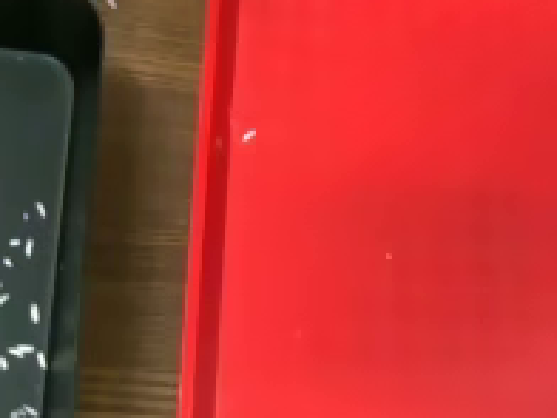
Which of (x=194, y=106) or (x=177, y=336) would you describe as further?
(x=194, y=106)

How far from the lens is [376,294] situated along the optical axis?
0.36 m

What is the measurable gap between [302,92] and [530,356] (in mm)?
144

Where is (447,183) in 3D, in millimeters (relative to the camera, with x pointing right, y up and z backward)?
(73, 11, -390)

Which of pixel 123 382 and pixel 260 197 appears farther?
pixel 260 197

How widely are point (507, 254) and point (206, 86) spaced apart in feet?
0.47

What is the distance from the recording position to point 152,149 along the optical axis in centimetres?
37.1

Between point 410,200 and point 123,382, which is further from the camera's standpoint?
point 410,200

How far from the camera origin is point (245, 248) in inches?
14.20

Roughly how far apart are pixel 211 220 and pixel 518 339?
0.13 meters

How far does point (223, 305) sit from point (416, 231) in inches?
3.40

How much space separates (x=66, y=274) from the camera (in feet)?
1.09

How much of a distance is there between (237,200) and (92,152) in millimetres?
62

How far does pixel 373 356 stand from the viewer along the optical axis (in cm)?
35.5

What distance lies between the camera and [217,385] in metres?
0.34

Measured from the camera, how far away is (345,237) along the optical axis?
0.37 meters

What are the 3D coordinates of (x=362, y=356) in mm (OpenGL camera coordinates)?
(33, -56, -355)

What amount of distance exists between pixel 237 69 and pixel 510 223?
133 mm

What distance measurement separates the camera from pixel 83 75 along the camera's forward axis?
0.36 m

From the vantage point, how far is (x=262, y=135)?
0.38 meters

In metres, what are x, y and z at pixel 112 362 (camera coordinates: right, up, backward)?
(-0.058, -0.054, -0.337)
